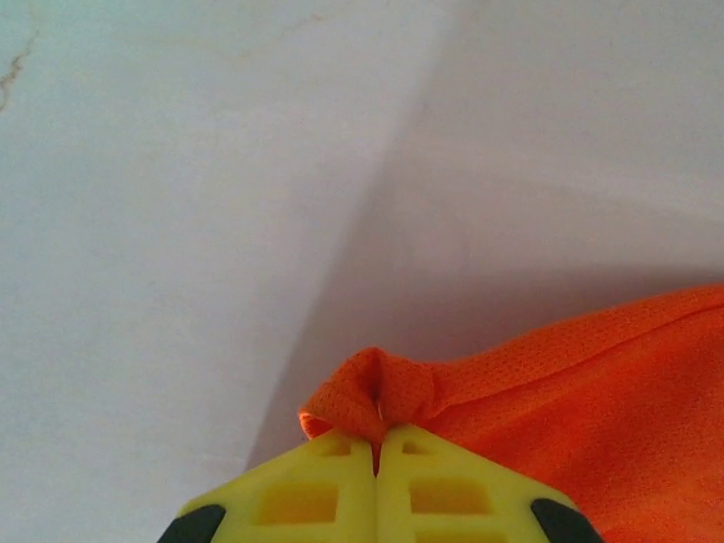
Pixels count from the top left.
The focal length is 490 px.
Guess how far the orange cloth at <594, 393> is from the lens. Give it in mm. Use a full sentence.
From the viewpoint of this photo, the orange cloth at <594, 393> is 134 mm away.

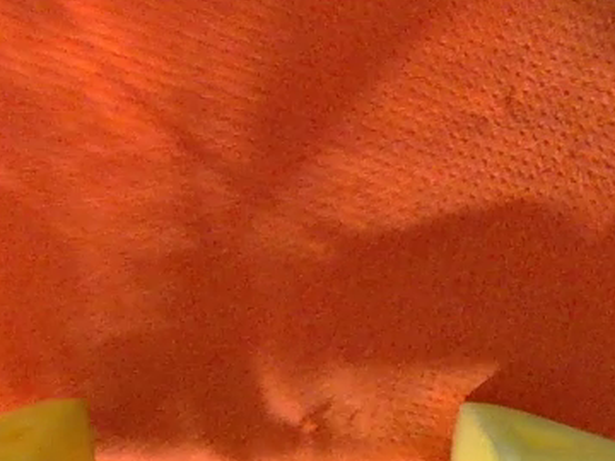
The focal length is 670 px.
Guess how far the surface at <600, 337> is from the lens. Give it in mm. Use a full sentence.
From the viewpoint of this photo, the surface at <600, 337> is 93 mm away.

